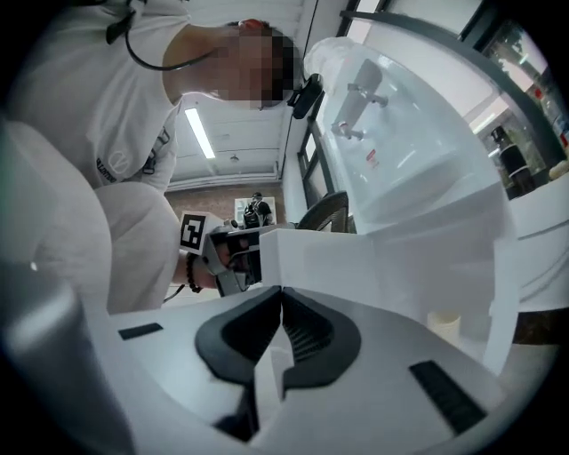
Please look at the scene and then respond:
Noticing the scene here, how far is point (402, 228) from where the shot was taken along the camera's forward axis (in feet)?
0.642

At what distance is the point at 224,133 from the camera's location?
7.610 ft

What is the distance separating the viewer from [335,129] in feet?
1.160

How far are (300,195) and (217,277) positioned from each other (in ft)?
8.219

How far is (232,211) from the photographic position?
3.436 m

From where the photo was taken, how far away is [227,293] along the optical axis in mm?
186

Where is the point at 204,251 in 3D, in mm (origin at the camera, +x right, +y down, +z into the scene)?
(-115, 37, 173)

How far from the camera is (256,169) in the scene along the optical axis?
11.939 feet

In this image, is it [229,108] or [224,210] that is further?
[224,210]

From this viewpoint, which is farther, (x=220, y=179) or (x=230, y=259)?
(x=220, y=179)

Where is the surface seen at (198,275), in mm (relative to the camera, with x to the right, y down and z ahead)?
(-142, 85, 193)

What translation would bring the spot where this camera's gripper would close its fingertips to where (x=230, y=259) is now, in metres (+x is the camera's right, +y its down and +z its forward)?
(-0.070, -0.003, 0.076)

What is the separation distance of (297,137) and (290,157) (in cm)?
51.5

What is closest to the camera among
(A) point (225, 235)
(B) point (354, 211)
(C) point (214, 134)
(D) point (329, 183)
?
(A) point (225, 235)

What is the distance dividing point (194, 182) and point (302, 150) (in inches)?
116.21

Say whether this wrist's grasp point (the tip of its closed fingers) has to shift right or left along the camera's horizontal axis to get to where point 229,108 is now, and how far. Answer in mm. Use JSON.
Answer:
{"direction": "left", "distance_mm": 943}

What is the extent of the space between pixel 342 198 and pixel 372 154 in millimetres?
328

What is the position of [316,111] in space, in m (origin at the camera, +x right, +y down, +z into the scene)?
(0.507, -1.827, 1.757)

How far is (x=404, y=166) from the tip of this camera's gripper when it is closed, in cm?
29.0

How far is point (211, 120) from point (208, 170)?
1.614 meters

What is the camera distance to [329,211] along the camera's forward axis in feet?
1.798

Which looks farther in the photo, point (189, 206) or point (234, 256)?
point (189, 206)

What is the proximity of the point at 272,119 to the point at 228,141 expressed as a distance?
1066mm

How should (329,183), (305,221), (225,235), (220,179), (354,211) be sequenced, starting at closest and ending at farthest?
1. (225,235)
2. (354,211)
3. (305,221)
4. (329,183)
5. (220,179)

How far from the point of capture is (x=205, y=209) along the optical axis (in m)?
3.387

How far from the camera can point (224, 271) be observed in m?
0.181
